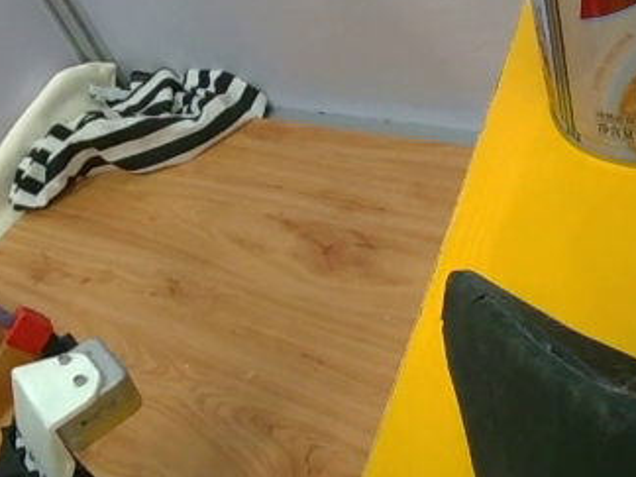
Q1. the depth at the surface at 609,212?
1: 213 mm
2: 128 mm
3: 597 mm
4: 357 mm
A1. 1

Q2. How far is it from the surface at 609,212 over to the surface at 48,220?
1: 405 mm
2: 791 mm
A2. 2

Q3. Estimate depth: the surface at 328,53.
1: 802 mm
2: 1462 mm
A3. 1

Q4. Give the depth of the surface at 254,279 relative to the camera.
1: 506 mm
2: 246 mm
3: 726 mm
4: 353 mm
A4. 3

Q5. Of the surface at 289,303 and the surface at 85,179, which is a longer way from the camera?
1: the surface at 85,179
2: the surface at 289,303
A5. 1

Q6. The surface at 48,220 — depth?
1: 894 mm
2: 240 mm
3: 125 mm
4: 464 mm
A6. 1

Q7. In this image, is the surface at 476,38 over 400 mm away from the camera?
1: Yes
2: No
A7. 1

